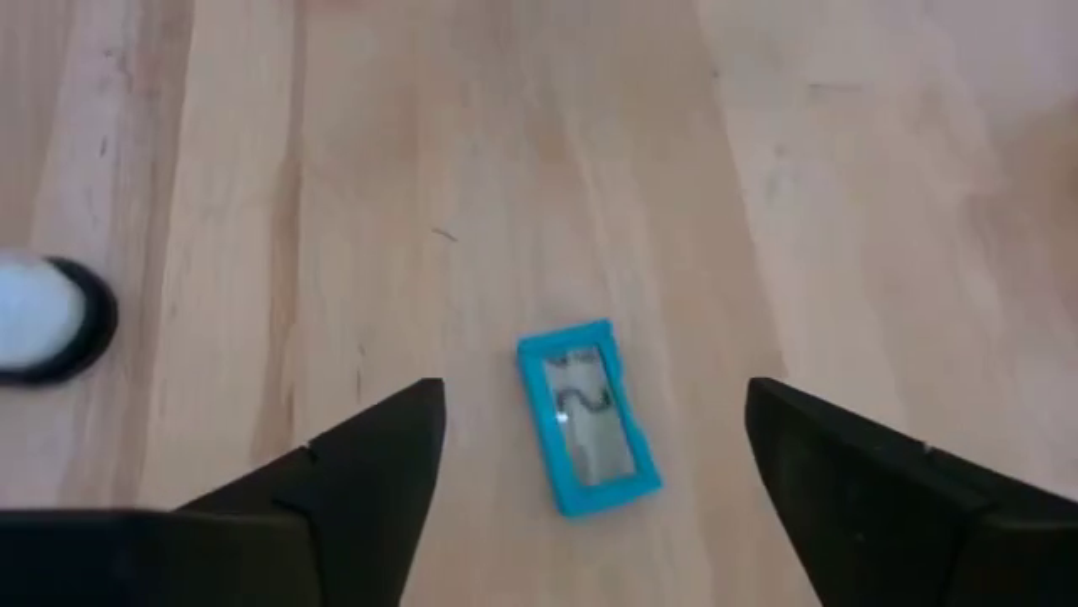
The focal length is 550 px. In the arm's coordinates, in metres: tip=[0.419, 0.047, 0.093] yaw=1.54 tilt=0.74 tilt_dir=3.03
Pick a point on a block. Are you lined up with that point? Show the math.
Block: at (585, 418)
Going straight down, the gripper lands at: (552, 448)
Offset right in the picture ~ 0.013 m
Offset up in the picture ~ 0.011 m
Picture right, in the arm's axes = (cos(yaw), sin(yaw)) = (cos(1.54), sin(1.54)) = (0.031, 1.000)
Picture up, in the arm's axes = (-sin(yaw), cos(yaw)) = (-1.000, 0.031)
Move = offset right * picture right + offset up * picture up = 0.013 * (0.031, 1.000) + 0.011 * (-1.000, 0.031) = (-0.011, 0.013) m
New position = tip + move = (0.419, 0.047) + (-0.011, 0.013) = (0.408, 0.060) m
Distance to move = sqrt((-0.011)**2 + 0.013**2) = 0.017 m
Lined up (within 0.02 m)? 0.017 < 0.02, so yes
